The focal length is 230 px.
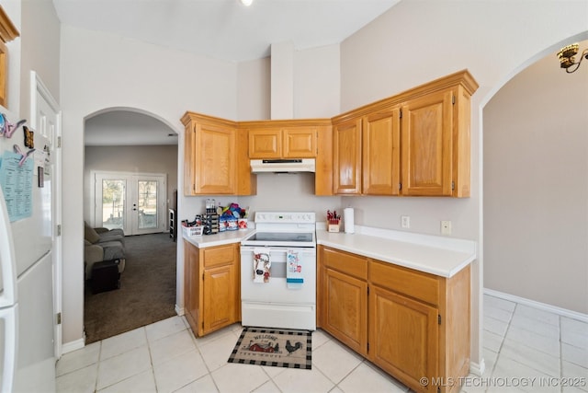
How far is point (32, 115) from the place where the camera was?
153 centimetres

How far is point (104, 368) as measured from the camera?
1.84 m

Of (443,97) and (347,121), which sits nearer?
(443,97)

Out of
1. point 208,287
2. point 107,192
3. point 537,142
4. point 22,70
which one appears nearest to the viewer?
point 22,70

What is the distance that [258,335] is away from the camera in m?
2.20

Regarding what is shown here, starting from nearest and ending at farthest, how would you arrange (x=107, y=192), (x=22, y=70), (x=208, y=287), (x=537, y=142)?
(x=22, y=70) < (x=208, y=287) < (x=537, y=142) < (x=107, y=192)

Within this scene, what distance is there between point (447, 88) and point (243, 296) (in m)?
2.49

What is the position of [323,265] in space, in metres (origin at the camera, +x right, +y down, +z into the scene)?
(0.29, 0.67, 2.20)

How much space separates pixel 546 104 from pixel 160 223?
928cm

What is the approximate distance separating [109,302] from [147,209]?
5319 millimetres

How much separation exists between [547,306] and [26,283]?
4.45 meters

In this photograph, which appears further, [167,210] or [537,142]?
[167,210]

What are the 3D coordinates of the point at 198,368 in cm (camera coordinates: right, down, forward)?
(-77, 139, 182)

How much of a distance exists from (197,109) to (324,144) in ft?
5.44

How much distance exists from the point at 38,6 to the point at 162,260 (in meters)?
4.23

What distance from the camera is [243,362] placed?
187 centimetres

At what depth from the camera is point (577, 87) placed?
7.82 ft

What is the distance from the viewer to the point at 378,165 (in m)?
2.07

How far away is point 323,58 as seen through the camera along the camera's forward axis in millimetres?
2854

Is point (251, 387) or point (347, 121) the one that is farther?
point (347, 121)

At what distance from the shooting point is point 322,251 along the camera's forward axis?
220 cm

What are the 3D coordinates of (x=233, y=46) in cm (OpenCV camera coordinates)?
(-74, -184, 277)

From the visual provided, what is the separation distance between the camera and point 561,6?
4.57 ft
